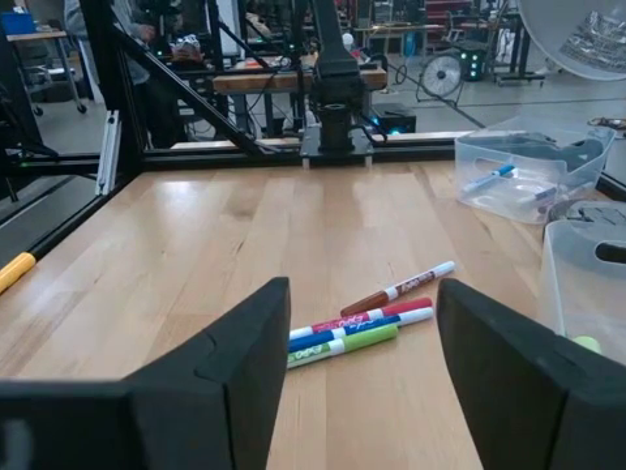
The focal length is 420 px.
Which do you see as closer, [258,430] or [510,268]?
[258,430]

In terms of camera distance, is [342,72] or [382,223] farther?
[342,72]

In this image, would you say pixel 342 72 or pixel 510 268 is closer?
pixel 510 268

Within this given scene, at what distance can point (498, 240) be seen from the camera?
0.475 meters

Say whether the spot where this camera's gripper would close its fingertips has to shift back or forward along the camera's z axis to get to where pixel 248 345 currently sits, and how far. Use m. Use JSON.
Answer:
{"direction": "back", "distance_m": 0.039}

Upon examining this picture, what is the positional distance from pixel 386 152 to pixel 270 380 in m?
0.700

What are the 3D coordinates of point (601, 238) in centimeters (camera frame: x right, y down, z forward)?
(28.0, 0.3, 40.0)

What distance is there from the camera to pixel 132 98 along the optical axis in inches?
28.56

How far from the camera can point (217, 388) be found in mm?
58

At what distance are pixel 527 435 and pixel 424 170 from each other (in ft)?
2.208

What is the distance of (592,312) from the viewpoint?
35.0cm

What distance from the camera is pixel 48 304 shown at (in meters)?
0.418

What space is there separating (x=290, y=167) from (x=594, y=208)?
1.543 feet

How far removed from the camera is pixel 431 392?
11.40 inches

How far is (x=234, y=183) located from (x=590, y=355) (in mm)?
666

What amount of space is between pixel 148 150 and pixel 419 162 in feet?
1.633

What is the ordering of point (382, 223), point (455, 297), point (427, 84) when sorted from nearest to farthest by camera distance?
point (455, 297) → point (382, 223) → point (427, 84)

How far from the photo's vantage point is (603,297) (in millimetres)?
364

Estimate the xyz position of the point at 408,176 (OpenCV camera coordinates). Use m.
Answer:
(0.156, -0.094, 0.685)

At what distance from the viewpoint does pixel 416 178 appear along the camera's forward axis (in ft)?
2.218

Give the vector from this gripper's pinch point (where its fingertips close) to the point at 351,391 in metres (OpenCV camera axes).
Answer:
(0.014, 0.091, 0.188)

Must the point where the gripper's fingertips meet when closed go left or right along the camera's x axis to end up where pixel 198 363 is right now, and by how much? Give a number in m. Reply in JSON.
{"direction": "left", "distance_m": 0.030}

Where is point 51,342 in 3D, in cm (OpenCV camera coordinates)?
(-22.4, 9.2, 36.4)

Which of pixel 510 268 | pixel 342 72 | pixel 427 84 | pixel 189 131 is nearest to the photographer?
pixel 510 268

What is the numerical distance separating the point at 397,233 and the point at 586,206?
230 mm

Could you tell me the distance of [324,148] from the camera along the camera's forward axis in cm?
75.0

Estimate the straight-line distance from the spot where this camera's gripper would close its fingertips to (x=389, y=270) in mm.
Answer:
332
